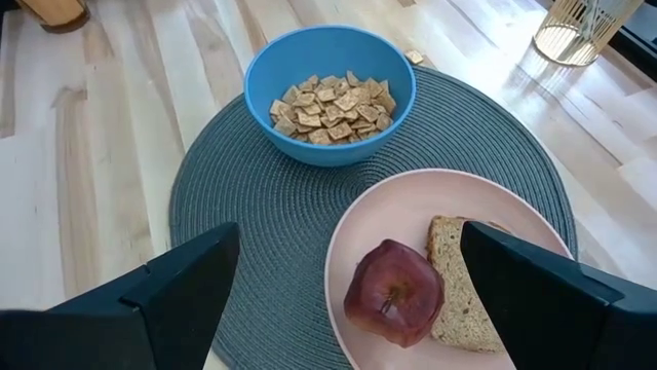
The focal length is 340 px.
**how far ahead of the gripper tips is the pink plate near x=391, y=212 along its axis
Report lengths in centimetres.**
17.4

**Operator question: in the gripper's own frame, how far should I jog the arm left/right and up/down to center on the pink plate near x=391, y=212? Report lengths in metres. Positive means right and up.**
0.045, -0.072

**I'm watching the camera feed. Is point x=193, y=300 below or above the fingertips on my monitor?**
below

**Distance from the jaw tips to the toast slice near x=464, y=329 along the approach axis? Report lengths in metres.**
0.093

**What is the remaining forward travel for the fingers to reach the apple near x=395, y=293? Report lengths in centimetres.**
6.8

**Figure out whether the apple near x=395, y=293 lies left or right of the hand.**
right

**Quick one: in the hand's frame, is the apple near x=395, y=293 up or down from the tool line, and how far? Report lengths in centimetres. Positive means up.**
-7.5

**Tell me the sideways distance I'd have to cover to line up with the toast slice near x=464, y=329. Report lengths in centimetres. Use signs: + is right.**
8.8

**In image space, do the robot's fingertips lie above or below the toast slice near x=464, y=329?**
above

